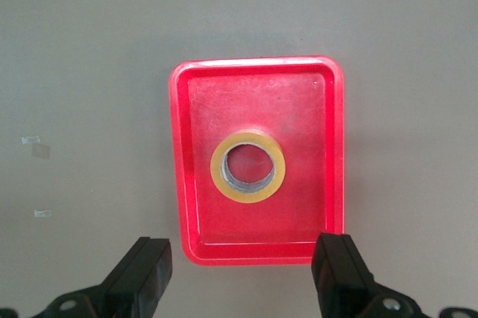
1. Let's figure out how wide the tape at 240,191 is. I need it in meters.
around 0.113 m
2. Checking: how far is the tape at 240,191 from my camera right now? I need it in meters.
around 0.504 m
